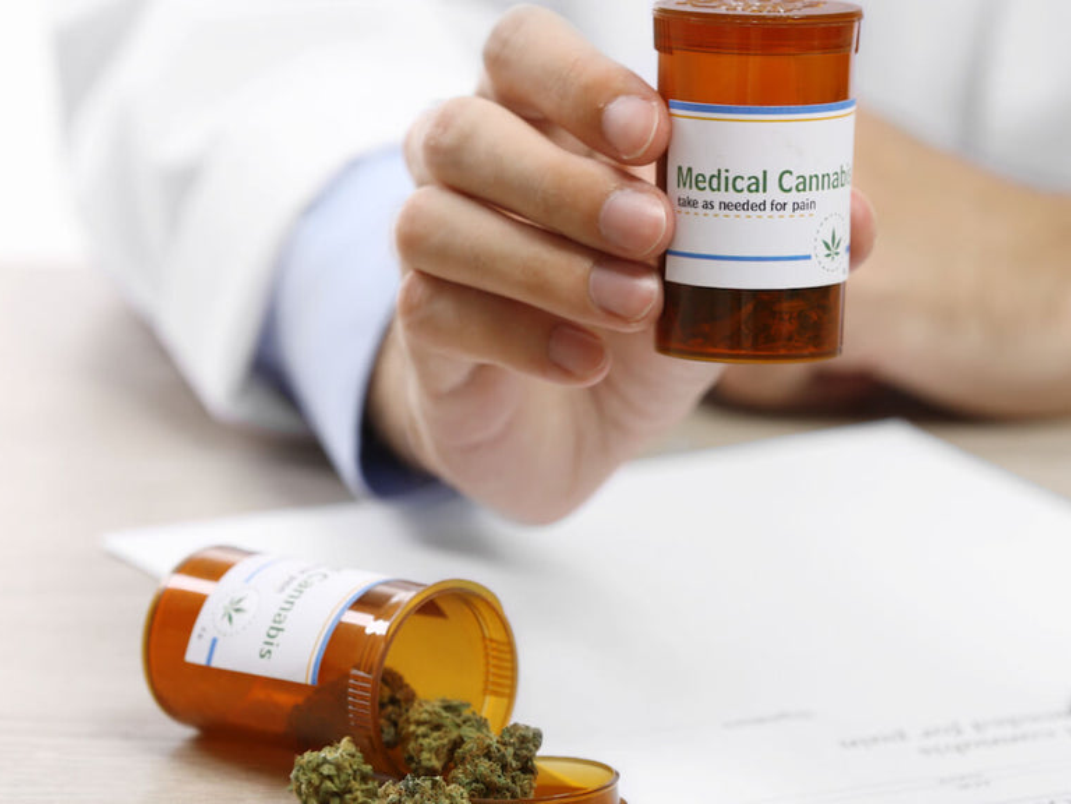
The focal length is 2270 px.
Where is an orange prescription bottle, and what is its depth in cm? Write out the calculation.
Position in the image: (335, 658)
Edge pixels: (147, 616), (614, 769)
Apparent size = sqrt((614 - 147)^2 + (769 - 616)^2) = 491 px
True size ≈ 10.3 cm
Distance from the camera = focal length * true size / apparent size = 2270 * 10.3 / 491 = 47.6 cm
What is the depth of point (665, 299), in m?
0.48
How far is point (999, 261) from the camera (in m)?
0.71
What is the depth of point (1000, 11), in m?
0.81
